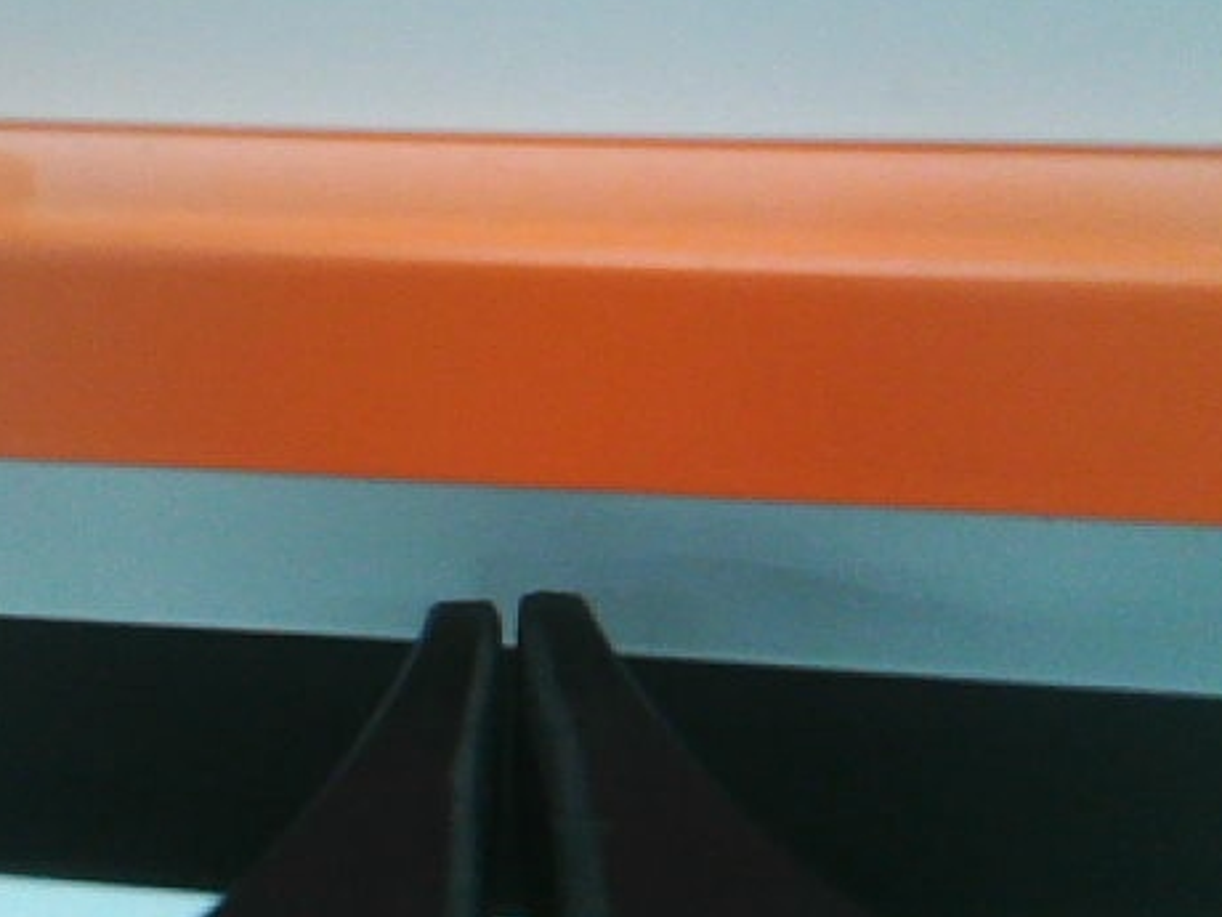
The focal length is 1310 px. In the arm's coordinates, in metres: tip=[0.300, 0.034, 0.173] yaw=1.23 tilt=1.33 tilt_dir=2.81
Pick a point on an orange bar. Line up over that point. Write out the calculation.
Orange bar: pixel (1047, 330)
Where the gripper would land: (493, 693)
Offset right in the picture: about 0.043 m
Offset up in the picture: about -0.001 m
Picture right, in the arm's axes = (cos(yaw), sin(yaw)) = (cos(1.23), sin(1.23)) = (0.334, 0.942)
Picture up, in the arm's axes = (-sin(yaw), cos(yaw)) = (-0.942, 0.334)
Move = offset right * picture right + offset up * picture up = 0.043 * (0.334, 0.942) + (-0.001) * (-0.942, 0.334) = (0.015, 0.040) m
Target = tip + move = (0.300, 0.034) + (0.015, 0.040) = (0.315, 0.074) m
Distance to move = sqrt(0.015^2 + 0.040^2) = 0.043 m
Lined up before moving (within 0.02 m)? 0.043 >= 0.02, so no
